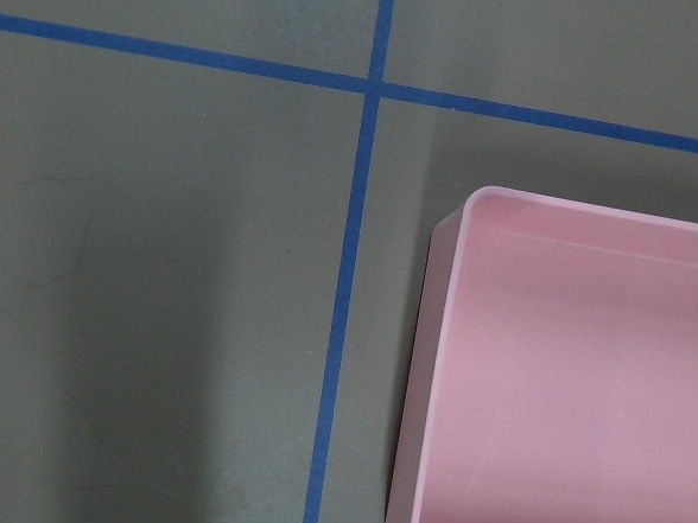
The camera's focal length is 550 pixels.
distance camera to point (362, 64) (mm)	368
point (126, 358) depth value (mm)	357
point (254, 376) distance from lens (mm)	364
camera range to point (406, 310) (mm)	372
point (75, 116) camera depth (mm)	353
